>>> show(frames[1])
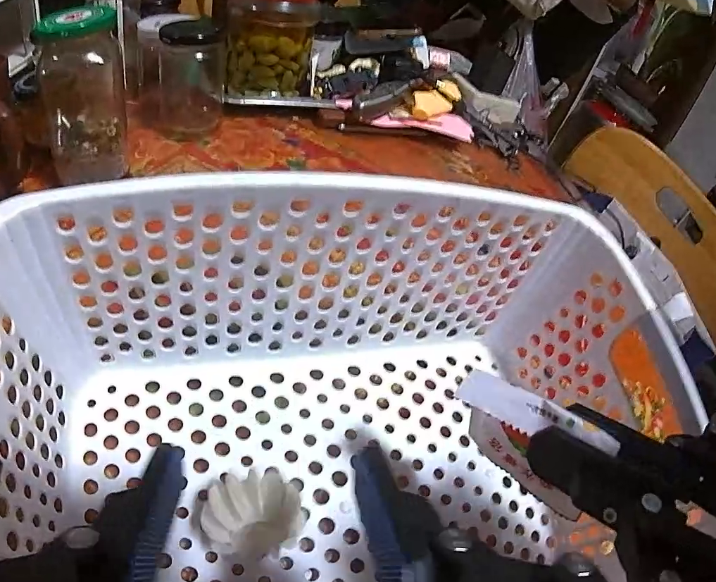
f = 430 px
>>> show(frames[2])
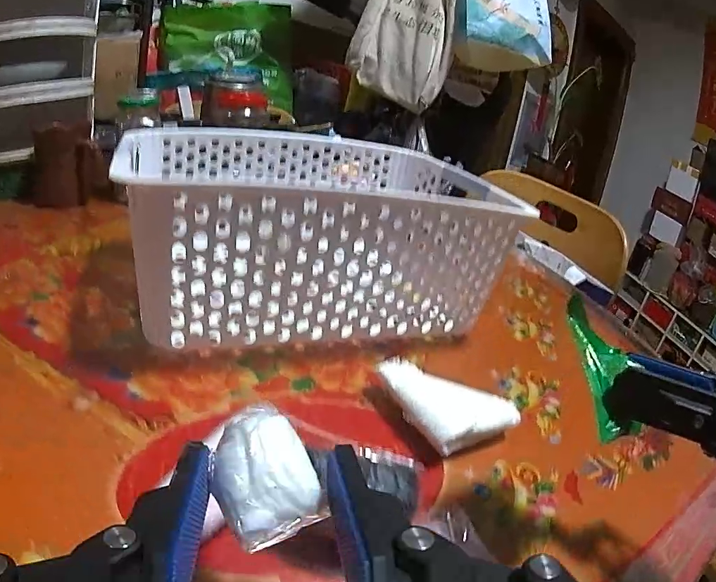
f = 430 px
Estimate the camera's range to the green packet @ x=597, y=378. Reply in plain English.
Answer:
About 15.1cm from the camera.
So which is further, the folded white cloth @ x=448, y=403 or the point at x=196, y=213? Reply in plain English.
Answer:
the folded white cloth @ x=448, y=403
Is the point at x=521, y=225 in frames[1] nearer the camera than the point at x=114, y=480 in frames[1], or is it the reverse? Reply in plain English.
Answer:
The point at x=114, y=480 in frames[1] is closest.
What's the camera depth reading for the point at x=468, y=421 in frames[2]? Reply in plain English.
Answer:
Its depth is about 23.7cm.
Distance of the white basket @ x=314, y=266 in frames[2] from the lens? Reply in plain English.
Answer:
Somewhere near 26.0cm.
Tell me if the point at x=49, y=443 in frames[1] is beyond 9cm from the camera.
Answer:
Yes
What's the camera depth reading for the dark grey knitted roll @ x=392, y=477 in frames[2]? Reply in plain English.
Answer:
Close to 17.5cm.
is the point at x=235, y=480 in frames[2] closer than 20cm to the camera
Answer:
Yes
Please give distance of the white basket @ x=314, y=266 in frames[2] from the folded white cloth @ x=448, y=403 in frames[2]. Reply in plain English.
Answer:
Around 11.5cm, point to point.
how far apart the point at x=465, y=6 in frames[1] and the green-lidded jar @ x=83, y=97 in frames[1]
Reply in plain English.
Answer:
Close to 82.8cm.
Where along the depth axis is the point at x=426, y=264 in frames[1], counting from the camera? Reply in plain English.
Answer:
I'd estimate 22.1cm.
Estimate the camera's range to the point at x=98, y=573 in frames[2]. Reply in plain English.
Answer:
The camera is 5.3cm from the point at x=98, y=573 in frames[2].
